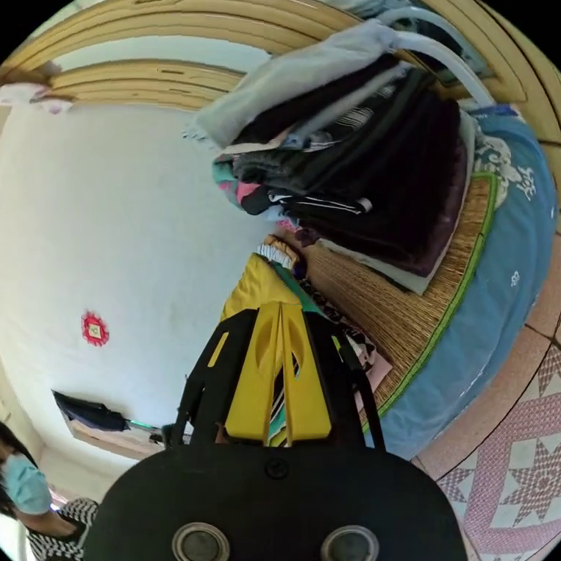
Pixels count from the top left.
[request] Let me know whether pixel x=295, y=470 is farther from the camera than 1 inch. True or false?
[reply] True
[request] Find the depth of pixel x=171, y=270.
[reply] 48.5 inches
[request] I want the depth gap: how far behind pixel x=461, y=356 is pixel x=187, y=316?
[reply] 43.7 inches
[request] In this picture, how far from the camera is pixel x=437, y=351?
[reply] 10.0 inches
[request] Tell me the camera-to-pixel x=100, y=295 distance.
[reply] 45.1 inches
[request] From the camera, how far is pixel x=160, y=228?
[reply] 44.8 inches
